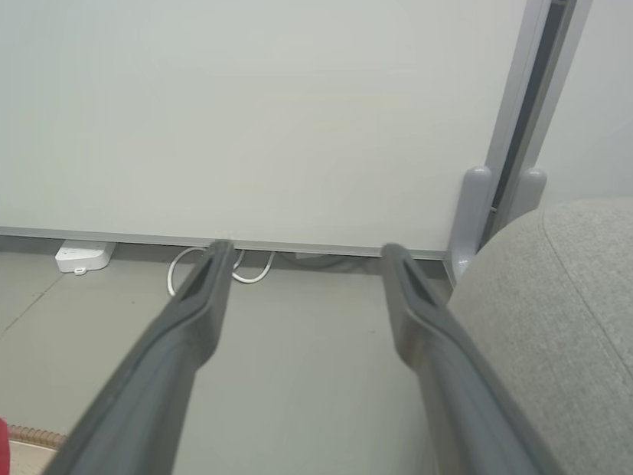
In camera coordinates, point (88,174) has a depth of 63.3cm.
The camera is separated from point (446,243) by 65.6cm.
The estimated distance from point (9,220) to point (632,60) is 105.6cm.
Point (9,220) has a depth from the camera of 70.8cm.
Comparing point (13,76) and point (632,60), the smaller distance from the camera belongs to point (632,60).
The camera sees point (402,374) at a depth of 55.3cm.
